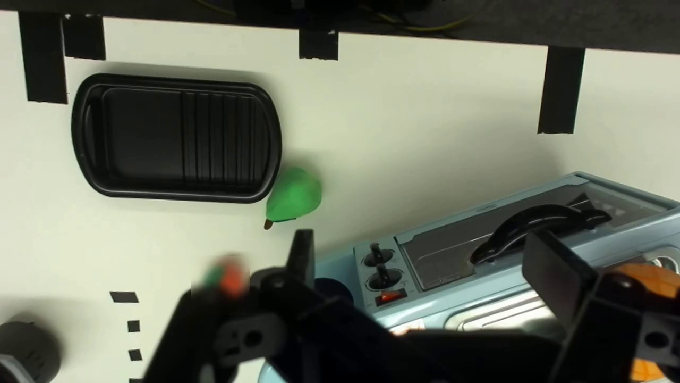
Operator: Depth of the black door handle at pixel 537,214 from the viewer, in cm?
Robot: 37.0
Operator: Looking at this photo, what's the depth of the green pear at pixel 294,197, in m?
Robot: 0.488
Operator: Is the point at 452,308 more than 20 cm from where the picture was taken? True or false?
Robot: true
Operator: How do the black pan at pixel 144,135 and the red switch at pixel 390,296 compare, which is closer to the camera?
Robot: red switch
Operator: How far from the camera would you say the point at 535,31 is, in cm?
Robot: 115.8
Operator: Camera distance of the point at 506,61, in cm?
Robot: 51.0
